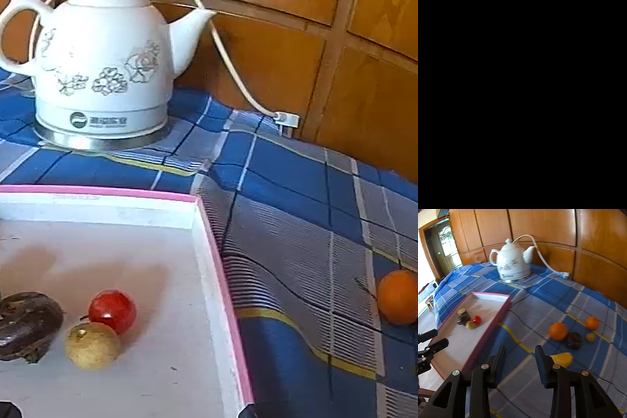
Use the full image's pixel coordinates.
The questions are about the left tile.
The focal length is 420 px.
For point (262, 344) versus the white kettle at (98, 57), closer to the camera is point (262, 344).
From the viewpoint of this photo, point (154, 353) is 0.22 meters away.
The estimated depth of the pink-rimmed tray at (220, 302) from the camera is 0.24 meters.
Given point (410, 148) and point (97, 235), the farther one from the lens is point (410, 148).
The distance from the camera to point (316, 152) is 0.55 meters.
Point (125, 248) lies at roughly 0.29 meters from the camera.
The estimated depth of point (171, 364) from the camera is 0.22 meters.
